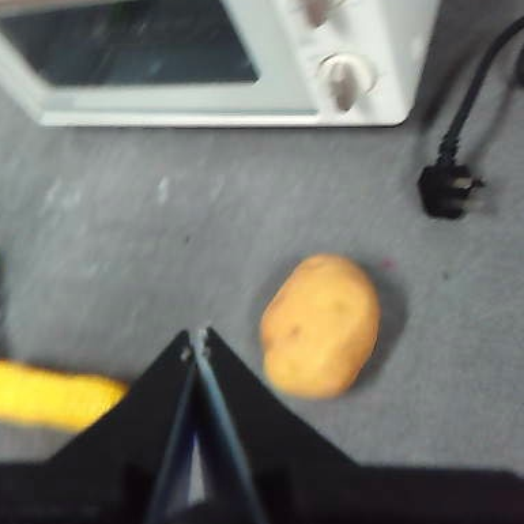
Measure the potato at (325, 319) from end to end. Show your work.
Physical size ≈ 8.7 cm
Opposite edges: (282, 389), (358, 267)
Size in pixels = sqrt((358 - 282)^2 + (389 - 267)^2) = 144 px
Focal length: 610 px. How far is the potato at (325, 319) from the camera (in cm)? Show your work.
Distance from the camera = focal length * physical size / size in pixels = 610 * 8.7 / 144 = 36.9 cm
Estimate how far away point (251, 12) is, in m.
0.398
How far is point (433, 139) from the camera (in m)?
0.453
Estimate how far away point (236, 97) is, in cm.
48.2
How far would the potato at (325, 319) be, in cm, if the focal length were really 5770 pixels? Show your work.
Distance from the camera = focal length * physical size / size in pixels = 5770 * 8.7 / 144 = 348.6 cm
